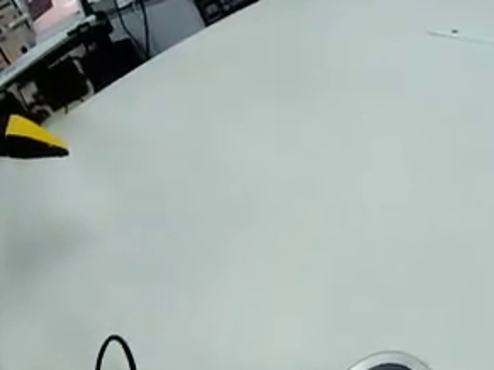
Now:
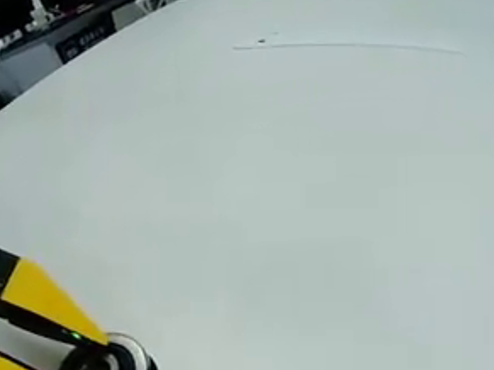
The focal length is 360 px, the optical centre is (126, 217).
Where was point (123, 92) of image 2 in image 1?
[315, 54]
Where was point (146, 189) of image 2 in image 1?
[384, 171]
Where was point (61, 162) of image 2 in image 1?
[263, 119]
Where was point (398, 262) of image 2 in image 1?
out of view
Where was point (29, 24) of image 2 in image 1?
out of view
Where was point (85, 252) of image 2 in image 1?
[324, 234]
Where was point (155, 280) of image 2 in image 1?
[415, 286]
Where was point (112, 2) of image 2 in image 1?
out of view
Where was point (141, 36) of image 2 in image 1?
out of view
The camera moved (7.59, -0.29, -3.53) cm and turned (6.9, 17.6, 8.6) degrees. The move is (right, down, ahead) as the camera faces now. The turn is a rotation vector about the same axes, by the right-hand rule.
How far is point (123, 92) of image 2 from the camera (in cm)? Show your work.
Match in image 1: (315, 54)
Lens distortion: too large to triangulate
Depth by eye: about 43.1 cm
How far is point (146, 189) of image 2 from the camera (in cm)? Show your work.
Match in image 1: (384, 171)
Lens distortion: too large to triangulate
Depth by eye: about 24.9 cm
